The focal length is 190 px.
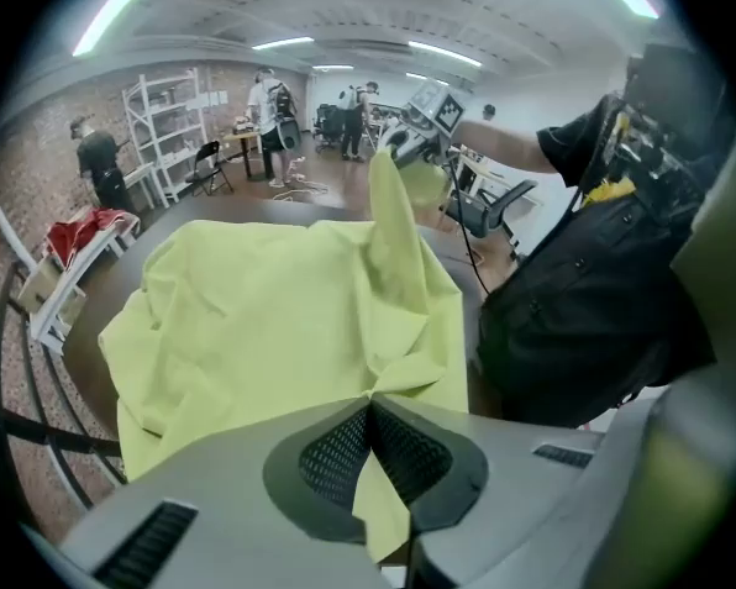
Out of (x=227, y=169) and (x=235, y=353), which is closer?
(x=235, y=353)

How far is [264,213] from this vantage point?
1.823ft

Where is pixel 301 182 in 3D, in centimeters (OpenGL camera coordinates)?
(-98.2, 167.4, -247.0)

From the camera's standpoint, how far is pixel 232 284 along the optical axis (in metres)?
0.329

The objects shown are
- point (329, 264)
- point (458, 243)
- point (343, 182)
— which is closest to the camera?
point (329, 264)

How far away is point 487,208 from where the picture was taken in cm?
117.7

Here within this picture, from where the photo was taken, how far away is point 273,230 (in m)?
0.432

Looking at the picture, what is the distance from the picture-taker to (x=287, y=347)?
28.2cm

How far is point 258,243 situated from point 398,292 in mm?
337

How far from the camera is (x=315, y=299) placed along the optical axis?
341 millimetres

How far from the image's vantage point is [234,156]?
10.400 ft

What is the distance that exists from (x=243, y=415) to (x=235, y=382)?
0.076m

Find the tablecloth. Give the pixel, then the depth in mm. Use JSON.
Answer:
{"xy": [285, 331], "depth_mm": 297}

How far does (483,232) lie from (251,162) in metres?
4.195

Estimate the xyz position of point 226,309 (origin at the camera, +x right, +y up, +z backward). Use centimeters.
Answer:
(-26.2, -2.6, -29.9)

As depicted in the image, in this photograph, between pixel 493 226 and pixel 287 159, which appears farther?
pixel 287 159

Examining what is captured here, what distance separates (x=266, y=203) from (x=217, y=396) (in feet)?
2.071

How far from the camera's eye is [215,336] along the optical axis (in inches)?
10.59
